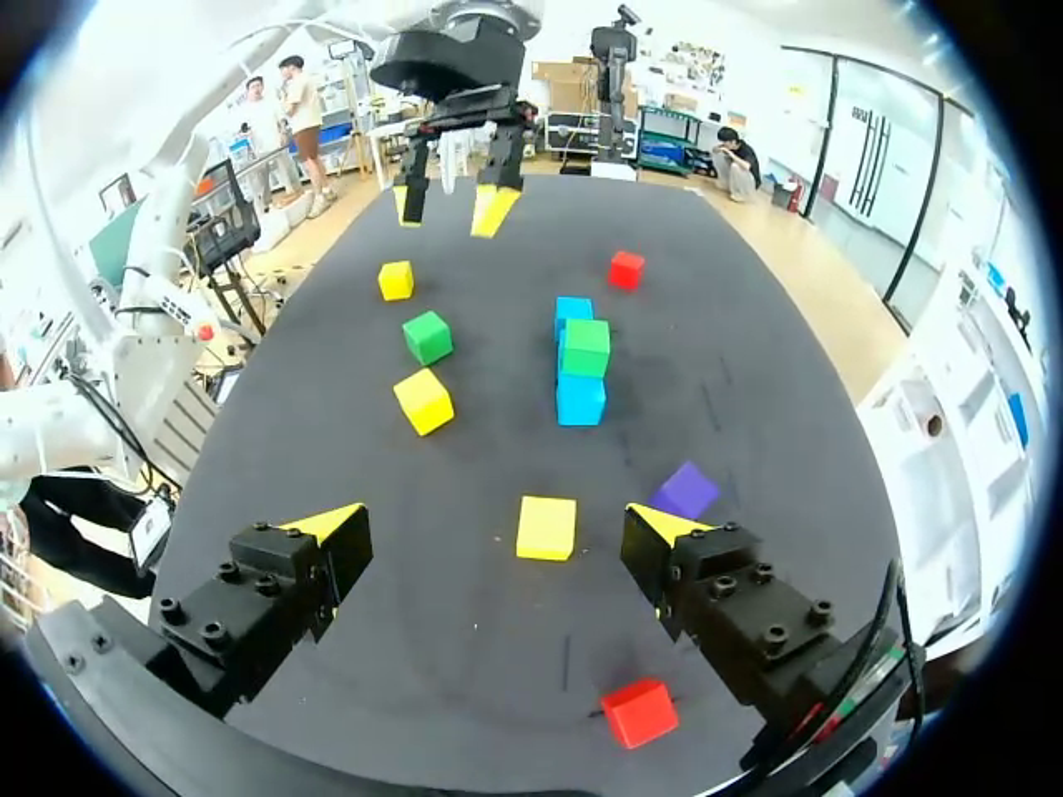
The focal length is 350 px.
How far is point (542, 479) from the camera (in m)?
0.229
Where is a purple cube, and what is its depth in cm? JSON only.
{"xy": [685, 497], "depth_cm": 18.3}
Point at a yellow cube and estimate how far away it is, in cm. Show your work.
Position in the image: (422, 397)
Opposite edges: (411, 377), (440, 426)
Size in pixels = sqrt((440 - 411)**2 + (426 - 377)**2) = 57 px
Real size ~ 4.1 cm
Distance = focal length * real size / size in pixels = 350 * 4.1 / 57 = 25.2 cm
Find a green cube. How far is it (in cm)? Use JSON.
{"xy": [426, 332], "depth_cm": 28.2}
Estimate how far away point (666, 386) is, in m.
0.274
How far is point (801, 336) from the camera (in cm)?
31.3
